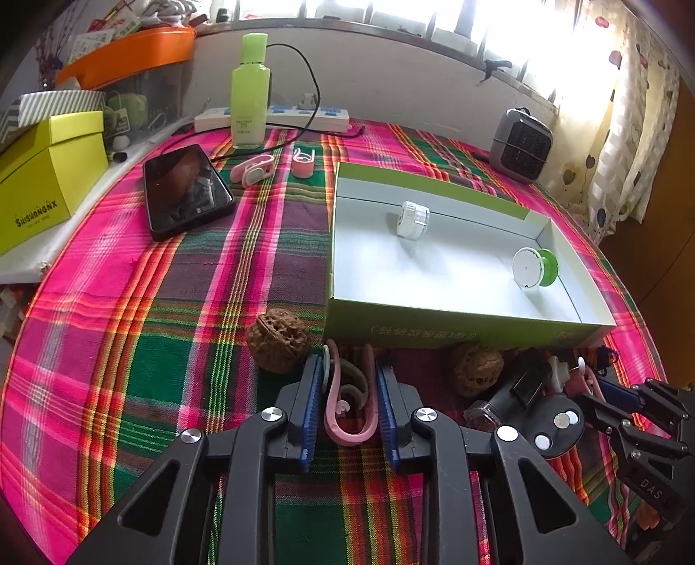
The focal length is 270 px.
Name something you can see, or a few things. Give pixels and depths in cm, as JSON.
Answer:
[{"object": "walnut", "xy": [278, 345], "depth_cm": 11.0}, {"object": "pink clip", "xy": [349, 401], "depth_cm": 12.0}, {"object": "green spool", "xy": [534, 267], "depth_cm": 17.4}, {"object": "tabletop", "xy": [130, 347], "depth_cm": 11.2}, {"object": "green box", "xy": [456, 326], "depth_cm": 12.2}, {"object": "white cap", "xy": [413, 219], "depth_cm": 18.5}]

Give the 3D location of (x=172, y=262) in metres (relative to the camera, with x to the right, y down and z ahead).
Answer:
(-0.120, -0.022, 0.155)

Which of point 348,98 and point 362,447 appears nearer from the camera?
point 362,447

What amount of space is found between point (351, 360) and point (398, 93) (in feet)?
1.970

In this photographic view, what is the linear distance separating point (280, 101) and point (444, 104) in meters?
0.377

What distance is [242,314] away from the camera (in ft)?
0.461

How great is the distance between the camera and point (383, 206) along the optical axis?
227mm

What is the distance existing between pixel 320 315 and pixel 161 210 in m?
0.162

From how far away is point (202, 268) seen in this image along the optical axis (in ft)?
0.513

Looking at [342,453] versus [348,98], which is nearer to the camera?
[342,453]

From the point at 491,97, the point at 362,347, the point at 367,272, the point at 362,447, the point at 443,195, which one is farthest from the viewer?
the point at 491,97

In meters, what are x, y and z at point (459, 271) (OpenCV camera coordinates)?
(0.085, -0.018, 0.190)

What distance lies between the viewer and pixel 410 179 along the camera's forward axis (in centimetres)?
21.2

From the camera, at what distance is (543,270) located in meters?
0.169

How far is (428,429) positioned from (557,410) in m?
0.107

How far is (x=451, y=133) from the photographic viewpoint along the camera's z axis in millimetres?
544

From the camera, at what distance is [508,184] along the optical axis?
0.373 meters

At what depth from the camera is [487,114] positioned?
494 millimetres
